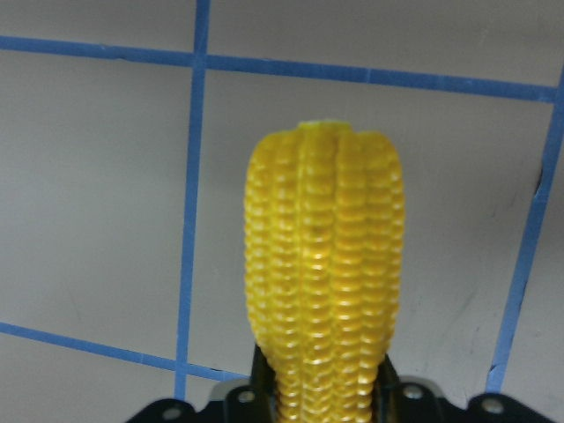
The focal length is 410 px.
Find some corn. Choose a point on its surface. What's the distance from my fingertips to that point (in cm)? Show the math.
Where the fingertips would meet: pixel (315, 359), depth ≈ 16.0 cm
Corn: pixel (323, 189), depth ≈ 10.7 cm
Ahead = object depth − fingertip depth = 10.7 − 16.0 = -5.3 cm
Right of the fingertips ≈ -0.2 cm
Down from the fingertips ≈ -6.4 cm
Straight-line distance = √(ahead² + right² + down²) = √((-5.3)² + (-0.2)² + (-6.4)²) = 8.3 cm
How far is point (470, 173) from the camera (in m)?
0.271
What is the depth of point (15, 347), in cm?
36.0
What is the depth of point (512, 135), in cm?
26.2
